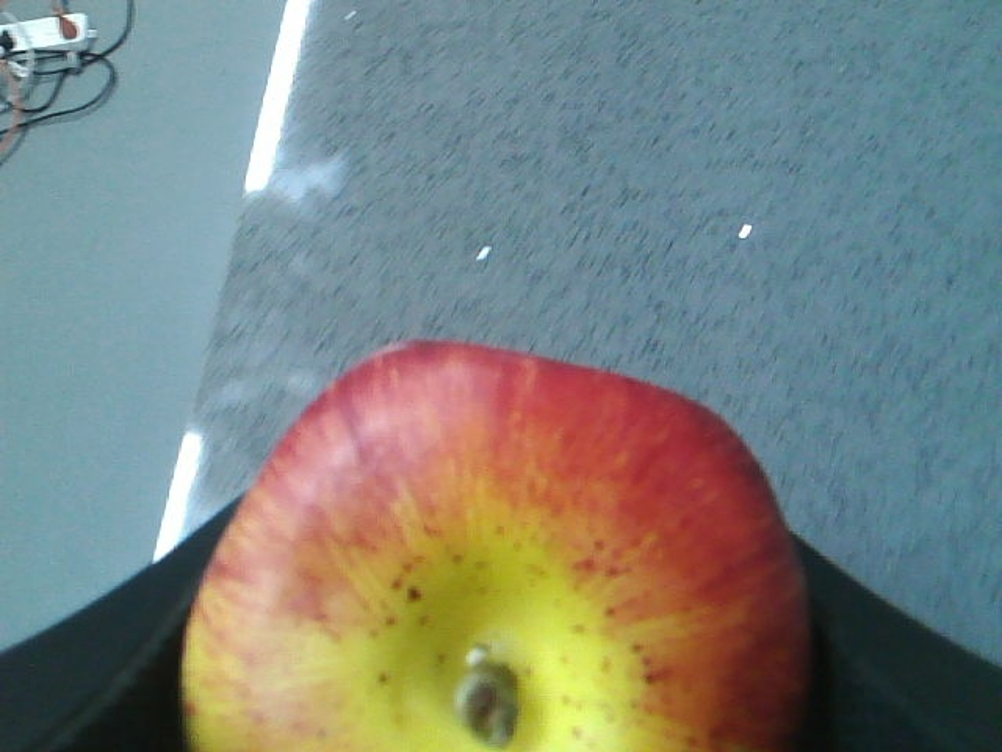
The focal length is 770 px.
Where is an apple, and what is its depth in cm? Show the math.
Location: (517, 552)
Endpoints: (218, 546), (792, 546)
Size in the image = 792 - 218 = 574 px
Real size ≈ 5.9 cm
Depth = focal length · real size / size in the image = 770 · 5.9 / 574 = 7.9 cm
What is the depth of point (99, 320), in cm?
135.6
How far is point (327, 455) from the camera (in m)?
0.080
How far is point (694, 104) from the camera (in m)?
0.449
